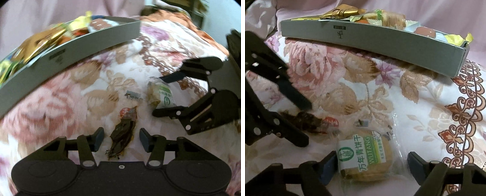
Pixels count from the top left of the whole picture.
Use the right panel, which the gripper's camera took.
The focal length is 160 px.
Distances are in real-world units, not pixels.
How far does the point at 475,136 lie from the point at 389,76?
0.458 ft

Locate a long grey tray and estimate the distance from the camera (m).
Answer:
(372, 40), 0.193 m

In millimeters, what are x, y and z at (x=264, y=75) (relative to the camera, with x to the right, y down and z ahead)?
(-129, -33, 175)

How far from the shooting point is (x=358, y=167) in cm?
11.1

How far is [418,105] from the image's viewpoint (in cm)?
20.2

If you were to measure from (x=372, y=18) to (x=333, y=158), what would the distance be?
20.0cm

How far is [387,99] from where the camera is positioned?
0.21m

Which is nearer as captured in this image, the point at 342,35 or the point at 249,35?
the point at 249,35

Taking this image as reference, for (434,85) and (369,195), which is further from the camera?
(434,85)

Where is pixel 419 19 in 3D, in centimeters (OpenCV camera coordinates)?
(15.1, -23.2, 40.7)

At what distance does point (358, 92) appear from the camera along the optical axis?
0.23 metres

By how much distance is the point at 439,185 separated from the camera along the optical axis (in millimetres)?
61

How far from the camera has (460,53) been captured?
14.1 cm

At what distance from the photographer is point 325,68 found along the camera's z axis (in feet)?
0.81

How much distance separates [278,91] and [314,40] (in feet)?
0.35

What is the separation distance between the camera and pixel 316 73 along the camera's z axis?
253mm

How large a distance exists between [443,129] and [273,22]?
0.54m

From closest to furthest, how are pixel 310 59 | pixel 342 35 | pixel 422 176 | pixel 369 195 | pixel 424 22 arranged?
pixel 422 176
pixel 369 195
pixel 342 35
pixel 310 59
pixel 424 22

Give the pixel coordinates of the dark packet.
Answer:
[316, 123]
